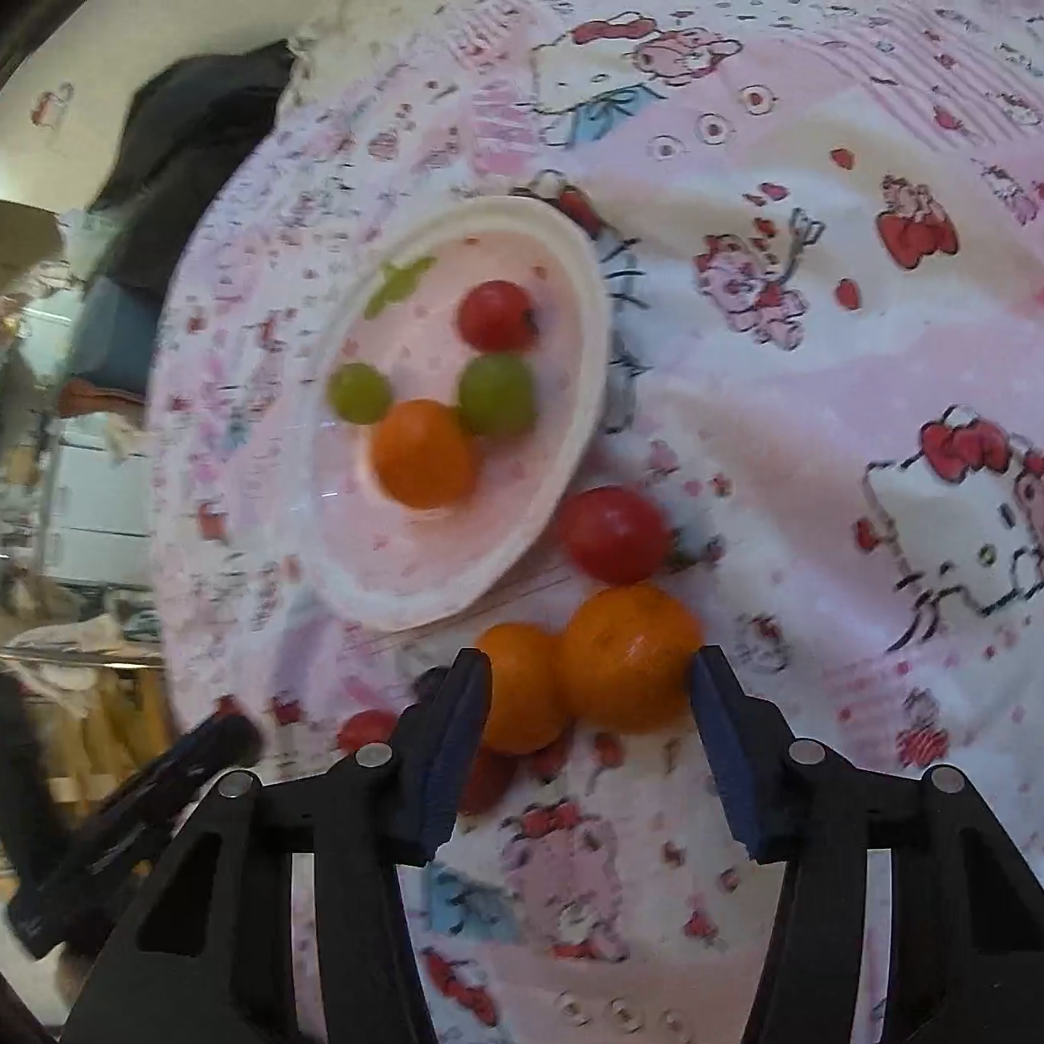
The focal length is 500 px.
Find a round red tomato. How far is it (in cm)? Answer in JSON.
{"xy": [612, 531], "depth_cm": 13.8}
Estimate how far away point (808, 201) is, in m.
0.124
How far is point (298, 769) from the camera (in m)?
0.234
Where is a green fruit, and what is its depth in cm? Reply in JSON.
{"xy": [496, 385], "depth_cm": 16.9}
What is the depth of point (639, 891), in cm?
12.4
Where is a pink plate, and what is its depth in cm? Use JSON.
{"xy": [389, 567], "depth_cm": 21.0}
